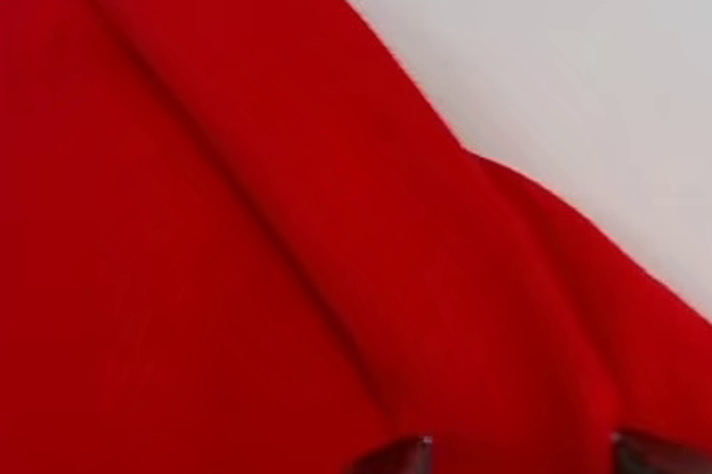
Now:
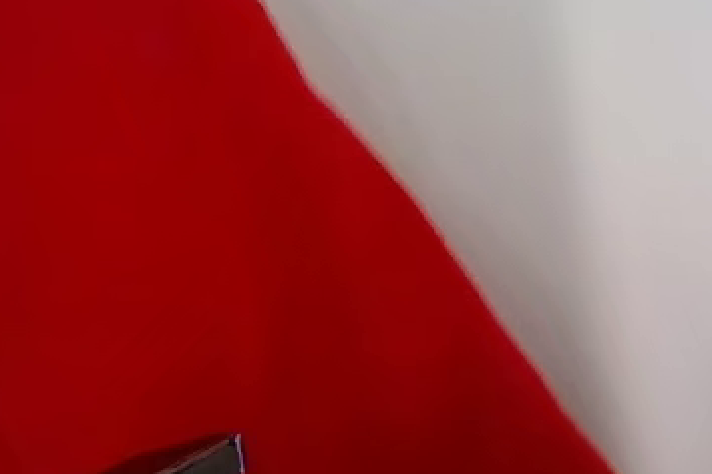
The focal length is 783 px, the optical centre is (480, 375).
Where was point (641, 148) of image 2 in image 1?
[648, 90]
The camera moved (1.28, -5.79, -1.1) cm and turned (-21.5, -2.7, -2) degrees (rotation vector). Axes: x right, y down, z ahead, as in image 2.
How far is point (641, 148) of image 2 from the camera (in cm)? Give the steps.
Same point in image 1: (648, 90)
Lens distortion: small
Corrected for the turn = (648, 90) rotated by (21.5, 2.7, 2) degrees = (754, -316)
Disparity in y = -316 - 148 = -464 px
Pixels from centre = -316 - 375 = -691 px
Depth = (focal length × move down - pixels from centre × move ahead) / disparity = (783 × (-5.79) - (-691) × (-1.1)) / (-464) = (-4533.57 - 760.1) / (-464) = -5293.67 / (-464) = 11.4 cm
